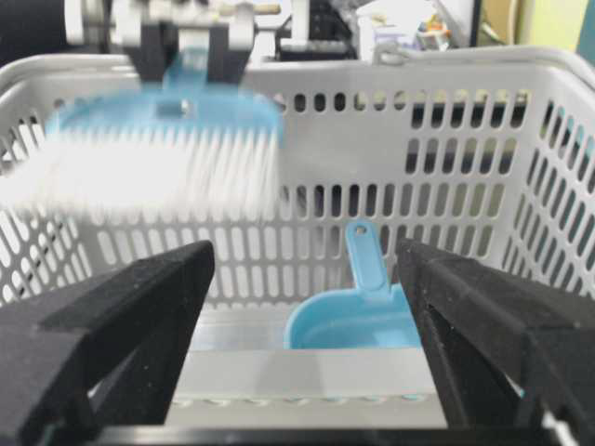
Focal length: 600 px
The dustpan @ (358, 321) — depth?
Close to 437 mm.

pixel (164, 300) or pixel (560, 115) nearer to camera
Closer: pixel (164, 300)

Find the distance between pixel (506, 178) and the camera.
Approximately 481 mm.

Can you tell how far pixel (340, 258) is from the camera?
Approximately 506 mm.

